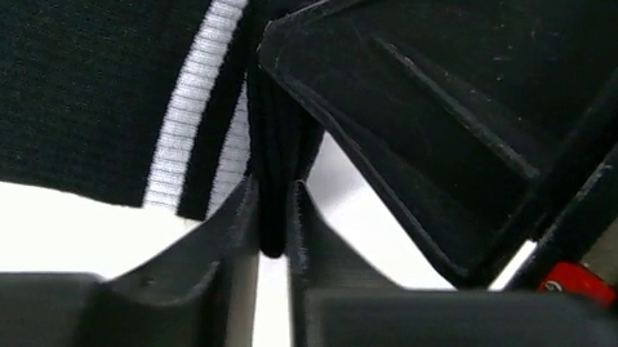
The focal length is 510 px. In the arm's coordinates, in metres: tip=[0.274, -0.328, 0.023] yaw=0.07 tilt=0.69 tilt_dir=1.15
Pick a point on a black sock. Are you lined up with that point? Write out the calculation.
Black sock: at (56, 36)
Spot straight below the gripper: (276, 189)
Gap right in the picture ≈ -0.055 m
Gap up in the picture ≈ 0.045 m
Picture right, in the arm's axes = (cos(yaw), sin(yaw)) = (cos(0.07), sin(0.07)) = (0.998, 0.070)
Picture up, in the arm's axes = (-sin(yaw), cos(yaw)) = (-0.070, 0.998)
Move = gap right * picture right + gap up * picture up = -0.055 * (0.998, 0.070) + 0.045 * (-0.070, 0.998) = (-0.058, 0.041) m
Goal = tip + move = (0.274, -0.328) + (-0.058, 0.041) = (0.216, -0.287) m
Length of the move = sqrt((-0.058)^2 + 0.041^2) = 0.071 m
Lined up (within 0.02 m)? 0.071 >= 0.02, so no
